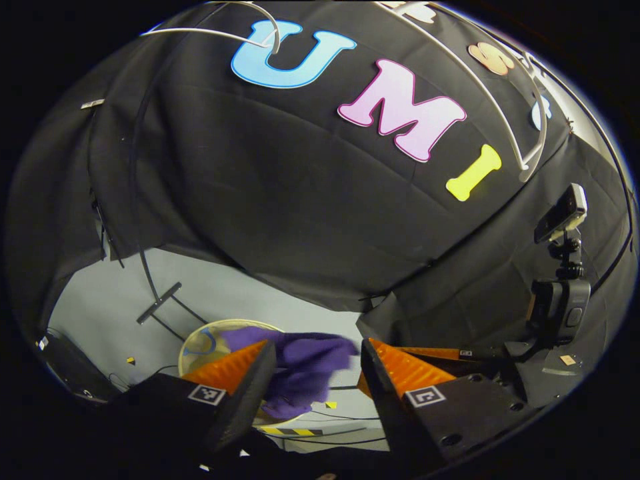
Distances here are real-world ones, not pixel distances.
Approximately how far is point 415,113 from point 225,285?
43.85 inches

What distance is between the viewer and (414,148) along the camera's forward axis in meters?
0.544

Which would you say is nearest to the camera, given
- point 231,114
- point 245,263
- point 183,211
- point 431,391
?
point 431,391

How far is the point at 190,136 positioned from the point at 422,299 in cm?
123.1

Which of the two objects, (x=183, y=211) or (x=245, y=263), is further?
(x=245, y=263)

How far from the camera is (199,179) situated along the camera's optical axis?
0.626 m

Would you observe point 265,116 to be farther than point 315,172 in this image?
No

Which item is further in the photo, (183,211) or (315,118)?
(183,211)

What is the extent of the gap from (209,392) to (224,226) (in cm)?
79.2

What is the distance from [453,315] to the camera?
75.8cm

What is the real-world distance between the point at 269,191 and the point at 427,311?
0.908 metres

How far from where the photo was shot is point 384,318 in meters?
1.018

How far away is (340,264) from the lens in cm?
89.3

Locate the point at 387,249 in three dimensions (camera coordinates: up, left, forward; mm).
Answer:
(-43, -269, 824)

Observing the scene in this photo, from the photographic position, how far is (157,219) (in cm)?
74.6

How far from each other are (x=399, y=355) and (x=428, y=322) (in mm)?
917

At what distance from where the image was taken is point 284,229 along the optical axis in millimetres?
774

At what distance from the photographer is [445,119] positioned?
457mm

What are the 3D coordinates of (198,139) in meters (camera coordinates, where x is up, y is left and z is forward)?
(0.362, 0.382, 0.523)

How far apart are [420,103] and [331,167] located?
0.363m

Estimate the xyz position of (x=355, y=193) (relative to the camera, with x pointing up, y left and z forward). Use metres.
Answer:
(0.170, -0.114, 0.664)

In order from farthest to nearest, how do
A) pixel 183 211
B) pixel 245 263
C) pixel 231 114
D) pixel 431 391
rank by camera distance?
pixel 245 263
pixel 183 211
pixel 231 114
pixel 431 391

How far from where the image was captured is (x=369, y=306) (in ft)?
3.734
